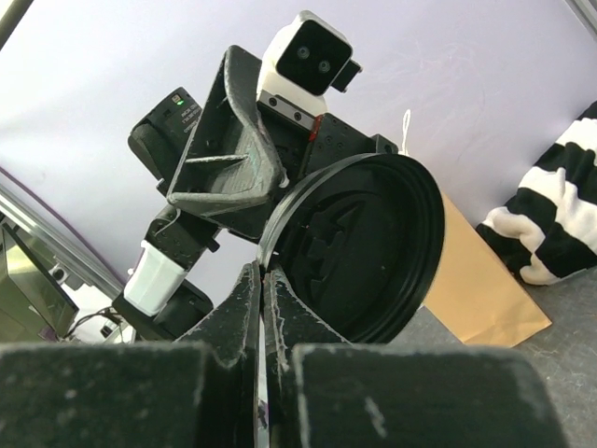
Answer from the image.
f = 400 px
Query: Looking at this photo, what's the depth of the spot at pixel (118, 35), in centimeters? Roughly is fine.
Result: Roughly 70 centimeters.
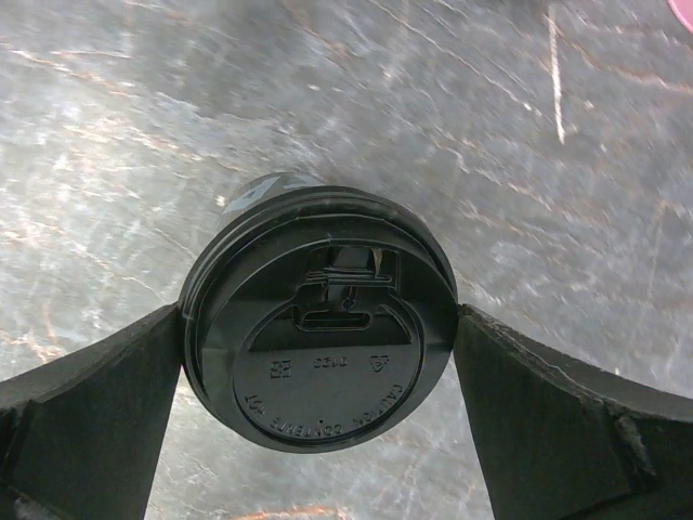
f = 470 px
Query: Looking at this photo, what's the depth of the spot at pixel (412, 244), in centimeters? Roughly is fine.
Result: Roughly 14 centimeters.
